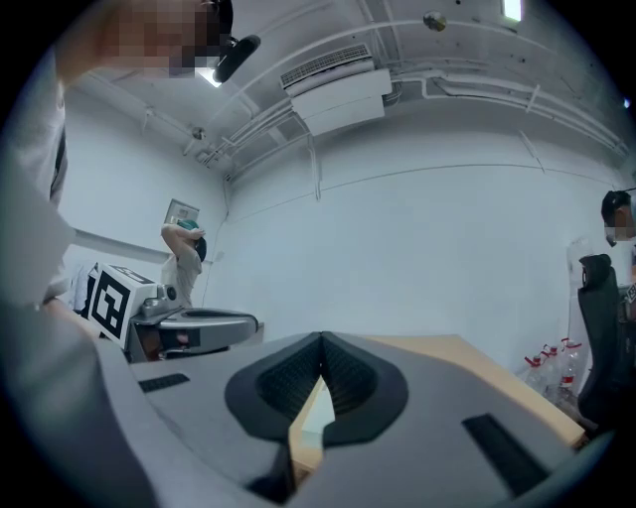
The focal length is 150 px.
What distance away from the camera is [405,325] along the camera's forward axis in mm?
993

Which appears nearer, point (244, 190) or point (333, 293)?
point (333, 293)

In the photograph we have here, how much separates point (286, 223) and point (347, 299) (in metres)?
1.071

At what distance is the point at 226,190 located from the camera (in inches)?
93.96

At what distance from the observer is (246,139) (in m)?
1.737

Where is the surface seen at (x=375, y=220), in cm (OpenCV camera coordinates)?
(48.6, -31.4, 126.0)

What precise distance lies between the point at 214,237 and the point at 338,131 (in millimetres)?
2512

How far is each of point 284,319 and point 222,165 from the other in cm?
272.1

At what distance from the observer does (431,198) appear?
1.070m

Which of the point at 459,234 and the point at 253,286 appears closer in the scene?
the point at 459,234

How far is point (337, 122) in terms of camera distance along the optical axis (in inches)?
53.96

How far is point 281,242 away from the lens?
167.1 centimetres

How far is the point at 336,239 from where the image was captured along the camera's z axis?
138.7cm

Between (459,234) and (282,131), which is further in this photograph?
(282,131)

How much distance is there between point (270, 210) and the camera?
1.866 metres

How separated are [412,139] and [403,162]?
40.0 centimetres

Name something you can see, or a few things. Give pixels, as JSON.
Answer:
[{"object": "pale green box", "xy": [316, 411]}]

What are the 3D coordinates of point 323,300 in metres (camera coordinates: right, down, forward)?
(0.031, 0.397, 1.323)
